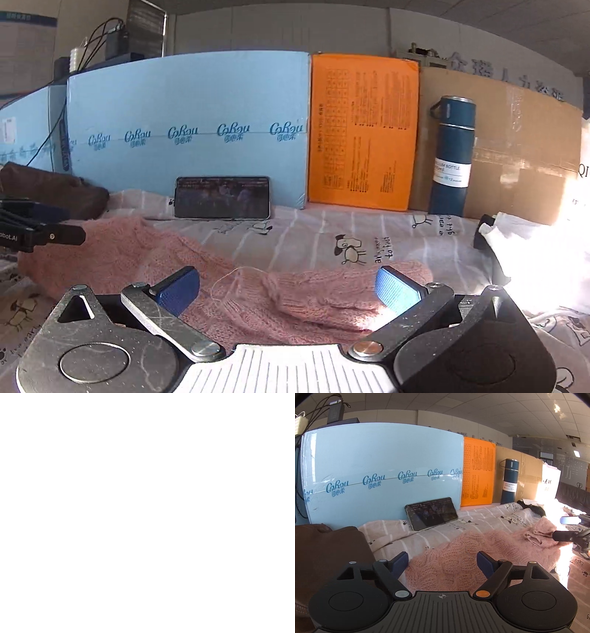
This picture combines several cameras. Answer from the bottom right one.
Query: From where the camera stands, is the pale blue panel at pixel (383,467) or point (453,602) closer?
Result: Pretty sure it's point (453,602).
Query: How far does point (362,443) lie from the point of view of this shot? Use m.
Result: 0.228 metres or so.
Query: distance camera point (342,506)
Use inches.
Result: Somewhere near 9.5 inches.
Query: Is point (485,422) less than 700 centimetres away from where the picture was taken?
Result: Yes.
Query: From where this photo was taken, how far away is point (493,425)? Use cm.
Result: Its depth is about 400.4 centimetres.
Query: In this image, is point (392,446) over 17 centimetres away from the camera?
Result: Yes.
